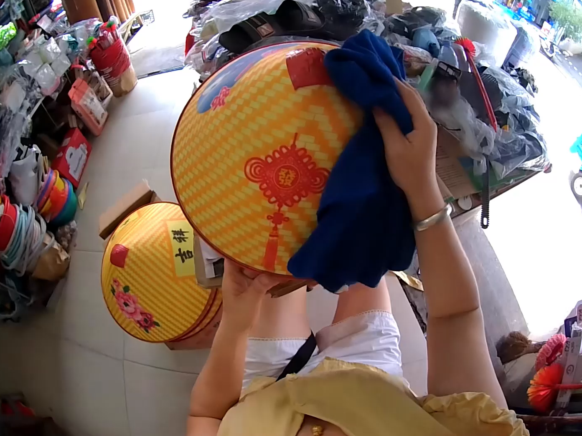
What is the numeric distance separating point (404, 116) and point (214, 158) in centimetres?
22.0

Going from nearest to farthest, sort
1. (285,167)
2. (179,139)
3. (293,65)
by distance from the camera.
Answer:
(293,65), (285,167), (179,139)

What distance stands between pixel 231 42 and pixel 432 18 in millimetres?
730

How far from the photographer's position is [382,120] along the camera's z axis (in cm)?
23.8

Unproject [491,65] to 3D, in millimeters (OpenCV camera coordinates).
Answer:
(712, -535, 571)

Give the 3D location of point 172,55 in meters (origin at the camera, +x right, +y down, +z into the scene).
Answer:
(-1.246, -1.677, 2.070)

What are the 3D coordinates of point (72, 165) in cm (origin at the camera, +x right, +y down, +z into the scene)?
(-160.1, -36.3, 133.2)

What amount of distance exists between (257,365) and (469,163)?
675 millimetres

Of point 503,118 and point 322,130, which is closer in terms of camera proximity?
point 322,130

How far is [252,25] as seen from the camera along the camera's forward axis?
1.573ft

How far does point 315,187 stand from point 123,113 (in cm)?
219.8

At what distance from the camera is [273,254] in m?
0.32

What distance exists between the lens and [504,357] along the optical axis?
1.10 meters

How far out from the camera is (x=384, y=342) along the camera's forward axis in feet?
1.74

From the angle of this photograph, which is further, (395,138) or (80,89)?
(80,89)

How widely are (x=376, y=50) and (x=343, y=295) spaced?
2.133 feet

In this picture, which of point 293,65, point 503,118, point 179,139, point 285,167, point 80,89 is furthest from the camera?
point 80,89

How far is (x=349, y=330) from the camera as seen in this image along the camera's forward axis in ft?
1.84

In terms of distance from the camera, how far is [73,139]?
1342 millimetres

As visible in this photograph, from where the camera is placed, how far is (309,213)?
0.29 m

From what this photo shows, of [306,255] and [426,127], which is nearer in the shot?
[426,127]

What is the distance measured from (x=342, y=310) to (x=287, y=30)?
2.516ft

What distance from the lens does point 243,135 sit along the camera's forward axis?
0.27m
